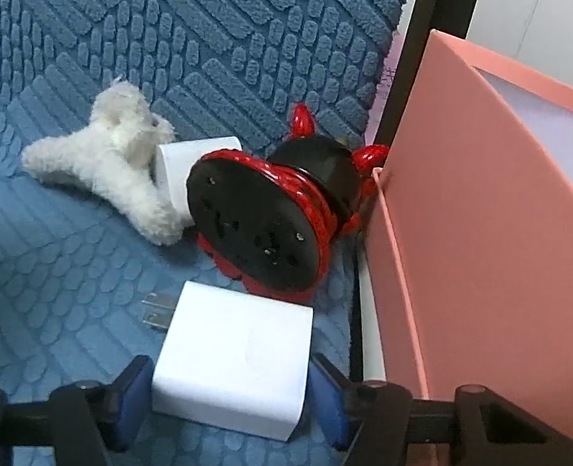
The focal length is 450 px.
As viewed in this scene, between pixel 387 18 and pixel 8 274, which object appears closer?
pixel 8 274

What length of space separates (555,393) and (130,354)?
154 mm

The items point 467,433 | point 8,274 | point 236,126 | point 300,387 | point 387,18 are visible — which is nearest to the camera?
point 467,433

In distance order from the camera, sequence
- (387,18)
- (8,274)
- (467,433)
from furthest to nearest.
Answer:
(387,18)
(8,274)
(467,433)

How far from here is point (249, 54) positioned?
232 mm

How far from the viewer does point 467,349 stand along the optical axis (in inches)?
5.35

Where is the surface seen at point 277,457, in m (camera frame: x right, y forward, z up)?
(-0.001, 0.143, -0.082)

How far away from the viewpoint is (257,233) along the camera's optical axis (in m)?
0.18

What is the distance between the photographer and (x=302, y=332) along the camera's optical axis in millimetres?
150

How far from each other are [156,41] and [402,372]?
8.57 inches

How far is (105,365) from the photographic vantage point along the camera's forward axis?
0.515ft

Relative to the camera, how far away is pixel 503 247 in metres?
0.13

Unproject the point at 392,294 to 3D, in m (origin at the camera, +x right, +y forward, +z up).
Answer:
(0.053, 0.207, -0.029)

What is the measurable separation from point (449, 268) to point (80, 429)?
0.14 metres

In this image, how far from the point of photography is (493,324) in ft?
0.41

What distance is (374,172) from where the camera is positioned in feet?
0.86

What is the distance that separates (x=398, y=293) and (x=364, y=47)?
13.3cm

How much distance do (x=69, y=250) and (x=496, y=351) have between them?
19.4cm

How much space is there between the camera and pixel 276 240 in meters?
0.18

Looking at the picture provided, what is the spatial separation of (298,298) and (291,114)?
111 millimetres

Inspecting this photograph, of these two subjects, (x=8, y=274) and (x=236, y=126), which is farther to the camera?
(x=236, y=126)

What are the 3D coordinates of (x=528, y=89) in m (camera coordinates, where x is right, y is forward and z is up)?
(0.144, 0.216, 0.083)

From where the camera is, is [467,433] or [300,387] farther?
[300,387]
